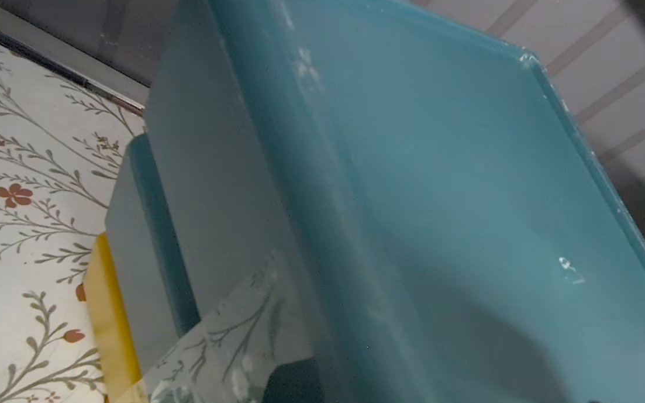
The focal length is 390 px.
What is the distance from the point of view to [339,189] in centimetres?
7.9

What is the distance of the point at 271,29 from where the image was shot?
3.63 inches

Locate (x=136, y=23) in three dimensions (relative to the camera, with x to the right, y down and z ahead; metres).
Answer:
(-0.137, -0.127, 0.331)

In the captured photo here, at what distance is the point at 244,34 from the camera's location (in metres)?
0.09

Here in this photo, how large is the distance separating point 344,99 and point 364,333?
5.5 cm

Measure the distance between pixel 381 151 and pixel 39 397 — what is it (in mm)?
230

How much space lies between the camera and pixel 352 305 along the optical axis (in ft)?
0.23

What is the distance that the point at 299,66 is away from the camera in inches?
3.58

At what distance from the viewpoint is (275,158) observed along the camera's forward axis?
83 mm

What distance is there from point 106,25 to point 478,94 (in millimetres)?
307

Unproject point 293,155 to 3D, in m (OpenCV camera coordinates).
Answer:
(-0.005, -0.009, 0.081)

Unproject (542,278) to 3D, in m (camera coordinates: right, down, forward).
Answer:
(0.068, 0.022, 0.111)

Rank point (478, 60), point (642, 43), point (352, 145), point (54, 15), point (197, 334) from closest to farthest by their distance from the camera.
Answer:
point (352, 145) < point (197, 334) < point (478, 60) < point (642, 43) < point (54, 15)

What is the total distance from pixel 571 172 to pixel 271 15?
142 mm

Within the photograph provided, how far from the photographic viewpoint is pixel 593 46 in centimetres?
26.3

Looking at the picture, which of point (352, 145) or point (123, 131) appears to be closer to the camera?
point (352, 145)

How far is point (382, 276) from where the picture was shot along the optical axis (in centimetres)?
7.4

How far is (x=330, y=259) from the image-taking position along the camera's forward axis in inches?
2.88

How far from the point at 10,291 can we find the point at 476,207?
254 mm

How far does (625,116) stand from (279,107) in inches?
13.46

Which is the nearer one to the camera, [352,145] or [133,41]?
[352,145]

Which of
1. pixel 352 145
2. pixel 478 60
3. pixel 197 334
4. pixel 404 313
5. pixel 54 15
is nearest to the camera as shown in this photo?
pixel 404 313

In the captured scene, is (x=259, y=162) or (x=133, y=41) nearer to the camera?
(x=259, y=162)
